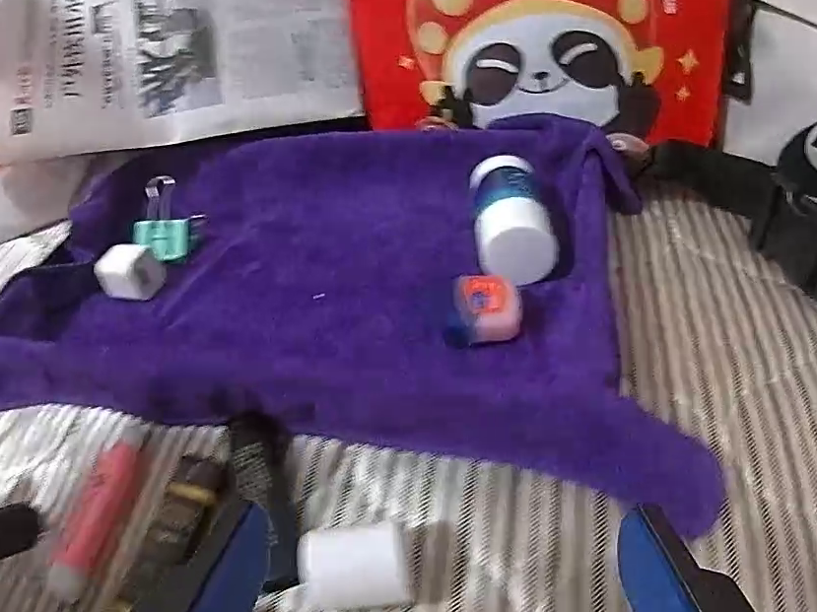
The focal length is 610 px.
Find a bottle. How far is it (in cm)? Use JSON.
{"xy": [516, 246], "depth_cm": 28.1}
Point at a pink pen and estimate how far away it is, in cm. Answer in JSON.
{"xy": [105, 500], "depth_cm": 22.1}
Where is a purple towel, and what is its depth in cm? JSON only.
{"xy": [308, 304], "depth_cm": 30.4}
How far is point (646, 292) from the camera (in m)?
0.291
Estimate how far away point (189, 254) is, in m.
0.352
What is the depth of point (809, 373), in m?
0.242
